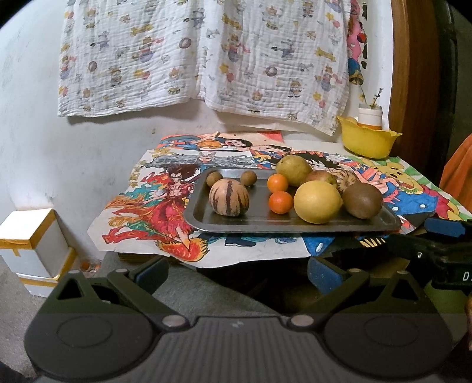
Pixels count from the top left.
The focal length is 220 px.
Does the striped melon measure less than 1 in from side to side? Format: JSON Answer: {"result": false}
What is the Euclidean distance between the yellow lemon at (x=318, y=201) and the patterned cloth at (x=206, y=59) (inches)? Format: JSON Answer: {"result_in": 19.7}
Which is farther out, the brown kiwi or the green pear? Format: JSON Answer: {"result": "green pear"}
Tell me the distance between the camera and the yellow bowl. Answer in inches. Format: JSON Answer: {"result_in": 21.1}
